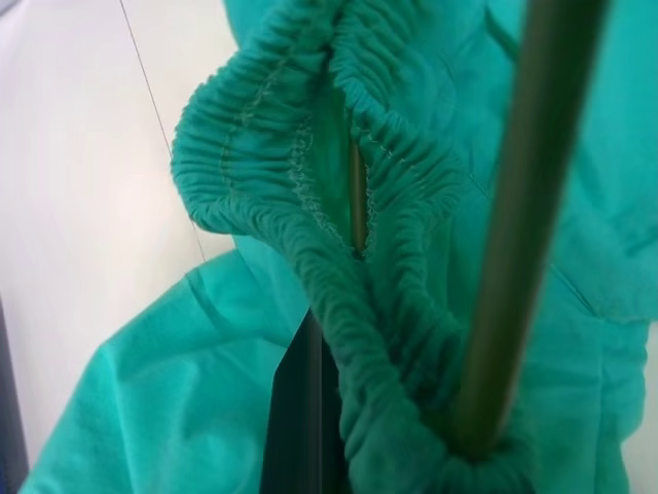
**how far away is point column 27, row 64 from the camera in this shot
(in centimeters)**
~30.3 cm

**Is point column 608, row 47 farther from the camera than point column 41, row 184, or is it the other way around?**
point column 41, row 184

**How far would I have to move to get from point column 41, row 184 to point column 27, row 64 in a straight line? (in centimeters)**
~9.8 cm

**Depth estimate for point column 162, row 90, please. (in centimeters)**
~21.5 cm

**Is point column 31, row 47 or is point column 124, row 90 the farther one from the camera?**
point column 31, row 47

